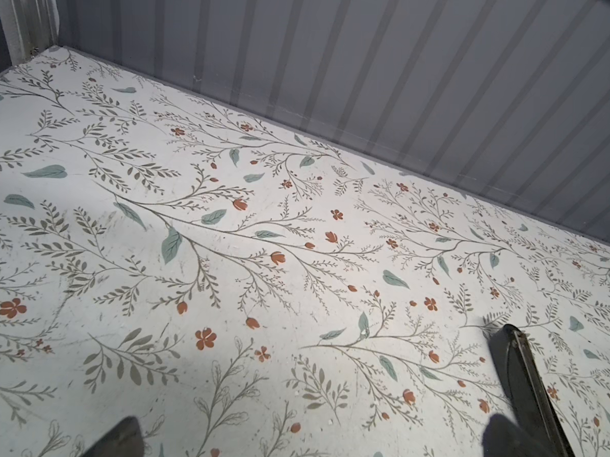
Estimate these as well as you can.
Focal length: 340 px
* **estimated depth of the point at (67, 79):** 16.5 inches
* **depth of the point at (288, 284):** 12.8 inches
* **the point at (328, 360) observed depth:** 11.2 inches
